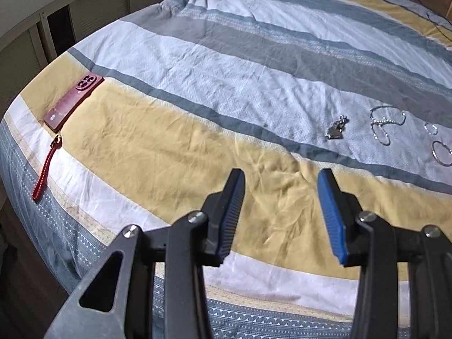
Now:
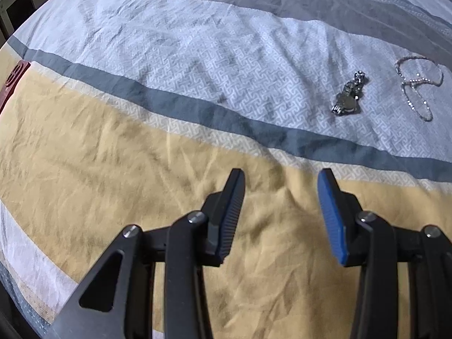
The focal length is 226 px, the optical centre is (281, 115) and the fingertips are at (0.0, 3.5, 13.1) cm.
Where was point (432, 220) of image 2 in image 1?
[384, 198]
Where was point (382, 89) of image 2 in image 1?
[357, 125]
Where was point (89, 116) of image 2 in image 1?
[181, 124]
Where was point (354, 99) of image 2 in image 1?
[339, 131]
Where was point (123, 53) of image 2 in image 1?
[197, 89]
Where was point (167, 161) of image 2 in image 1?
[236, 153]
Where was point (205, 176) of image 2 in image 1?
[259, 162]
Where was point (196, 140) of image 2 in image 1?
[252, 144]
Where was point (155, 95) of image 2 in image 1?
[225, 119]
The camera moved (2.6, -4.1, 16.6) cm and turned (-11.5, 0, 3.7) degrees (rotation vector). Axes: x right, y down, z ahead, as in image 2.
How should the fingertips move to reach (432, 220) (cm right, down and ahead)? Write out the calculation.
In image 1: (384, 198)
Lens distortion: too large to triangulate
Estimated depth ≈ 15.2 cm
Right of the camera ≈ 13.4 cm
Down from the camera ≈ 9.3 cm
Offset = (right, down, depth) - fingertips = (13.4, 9.3, 15.2) - (0.0, 3.5, 13.1) = (13.4, 5.8, 2.1) cm
If I closed now, would that point be between the fingertips? no
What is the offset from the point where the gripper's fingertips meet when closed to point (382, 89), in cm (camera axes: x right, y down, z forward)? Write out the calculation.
In image 1: (357, 125)
Lens distortion: too large to triangulate
Estimated depth ≈ 23.6 cm
Right of the camera ≈ 11.4 cm
Down from the camera ≈ -2.9 cm
Offset = (right, down, depth) - fingertips = (11.4, -2.9, 23.6) - (0.0, 3.5, 13.1) = (11.4, -6.4, 10.5) cm
If I closed now, would that point be between the fingertips? no
